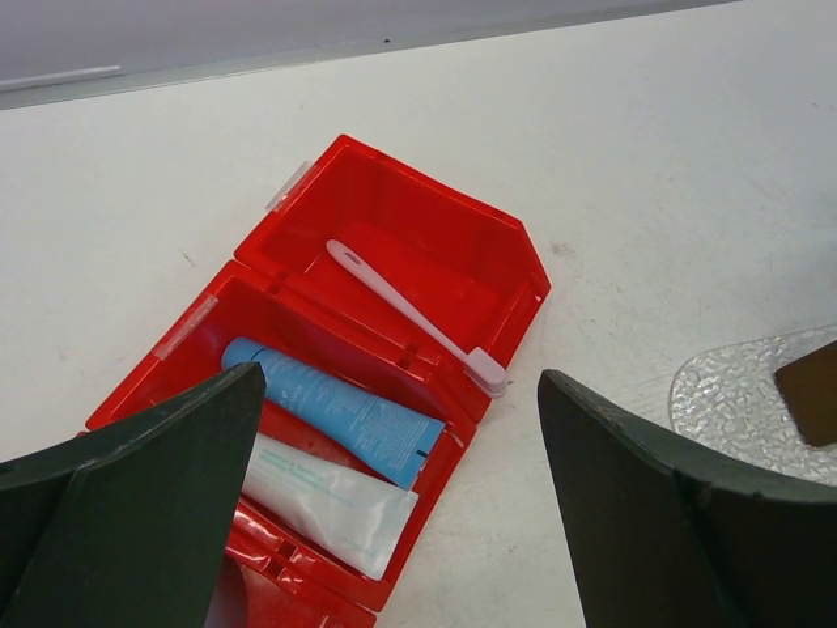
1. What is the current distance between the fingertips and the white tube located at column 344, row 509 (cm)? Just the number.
16.0
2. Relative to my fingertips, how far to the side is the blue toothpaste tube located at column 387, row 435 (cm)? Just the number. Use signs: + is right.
-1.2
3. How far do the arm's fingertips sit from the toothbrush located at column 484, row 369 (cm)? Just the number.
15.4
